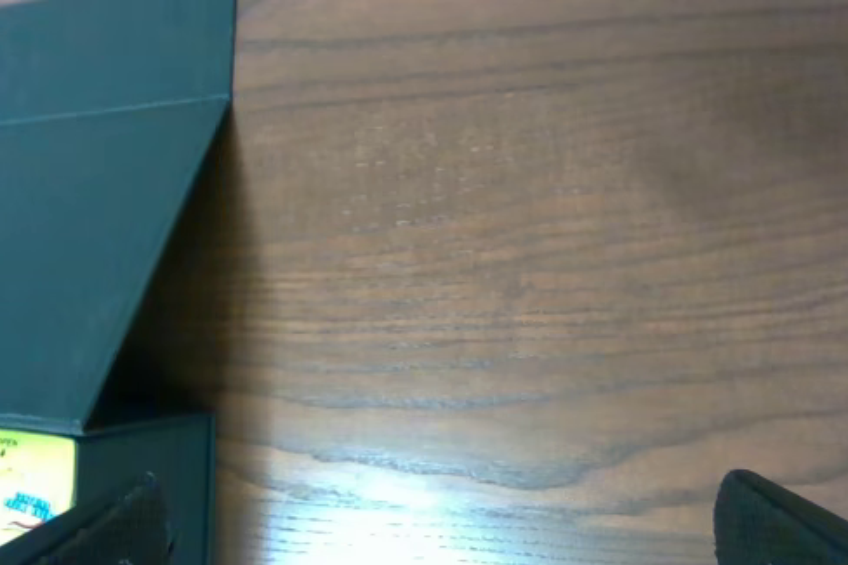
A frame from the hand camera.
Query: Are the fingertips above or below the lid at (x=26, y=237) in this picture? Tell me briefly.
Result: The fingertips appear below the lid at (x=26, y=237) in the picture.
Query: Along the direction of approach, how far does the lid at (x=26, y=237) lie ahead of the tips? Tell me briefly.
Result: About 0.202 m, forward only.
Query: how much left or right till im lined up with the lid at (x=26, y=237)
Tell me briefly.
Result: 0.209 m left, more or less.
